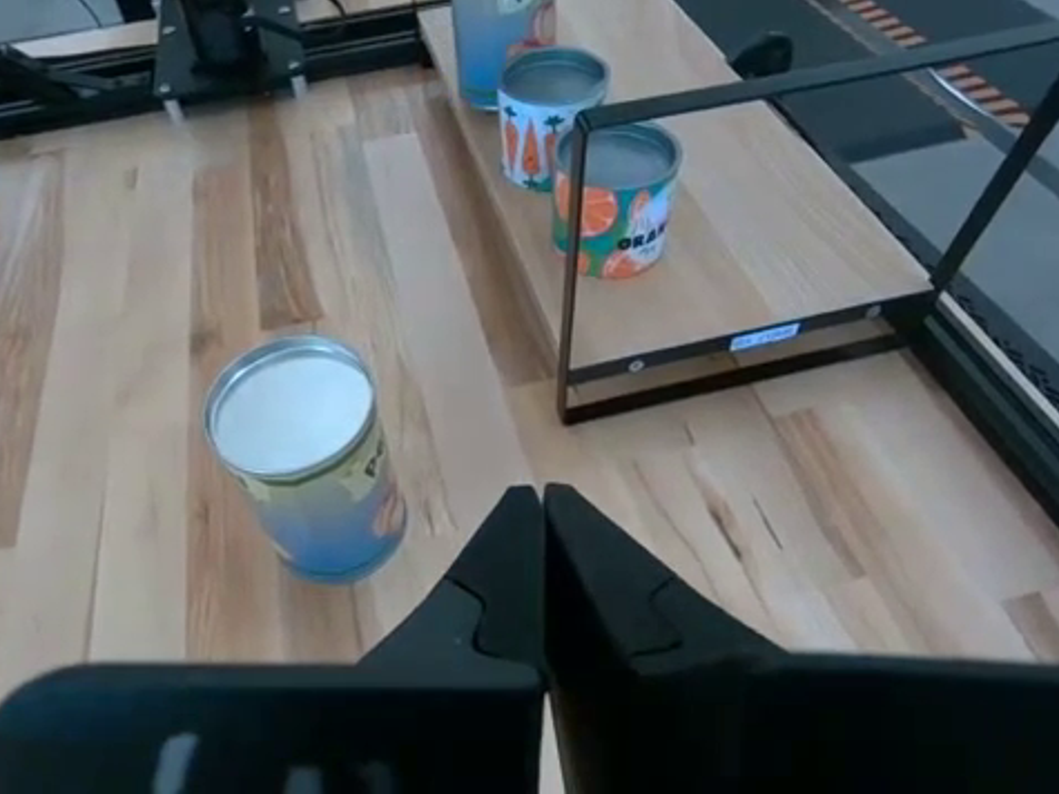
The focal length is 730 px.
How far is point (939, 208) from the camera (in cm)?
173.4
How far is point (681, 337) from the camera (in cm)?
36.0
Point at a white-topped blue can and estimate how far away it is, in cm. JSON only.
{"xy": [306, 458], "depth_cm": 27.1}
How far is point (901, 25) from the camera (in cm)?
240.3
